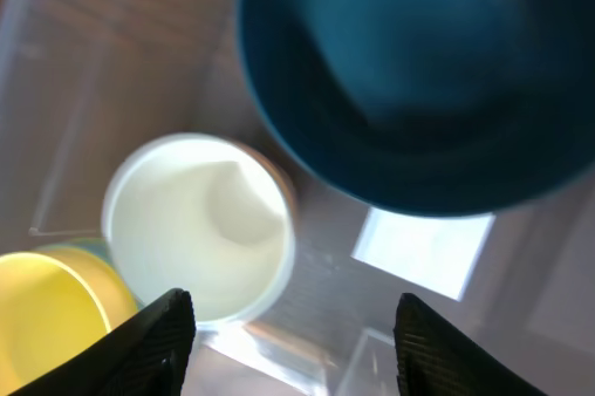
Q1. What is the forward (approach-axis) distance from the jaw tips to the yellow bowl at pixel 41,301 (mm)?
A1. Approximately 75 mm.

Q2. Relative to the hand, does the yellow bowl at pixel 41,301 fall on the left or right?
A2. Left.

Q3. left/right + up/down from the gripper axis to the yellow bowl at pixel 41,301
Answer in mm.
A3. Left 125 mm / down 62 mm.

